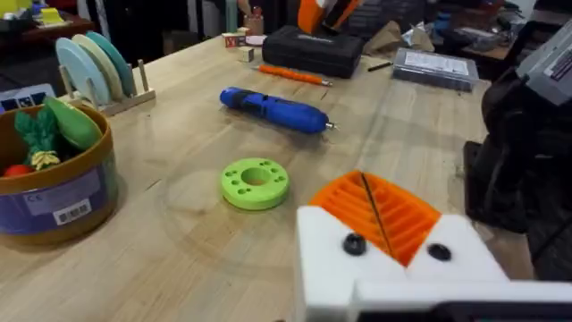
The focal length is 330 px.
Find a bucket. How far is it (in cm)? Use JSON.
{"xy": [63, 191], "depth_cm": 29.9}
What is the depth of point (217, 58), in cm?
83.1
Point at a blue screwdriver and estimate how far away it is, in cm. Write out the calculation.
Location: (273, 110)
Opposite edges: (272, 123), (279, 97)
Apparent size = √((279 − 272)² + (123 − 97)²) = 27 px
True size ≈ 4.6 cm
Depth = focal length × true size / apparent size = 330 × 4.6 / 27 = 56.2 cm
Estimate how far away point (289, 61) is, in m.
0.800
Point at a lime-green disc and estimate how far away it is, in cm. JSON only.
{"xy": [255, 182], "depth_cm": 43.3}
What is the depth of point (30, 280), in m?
0.303
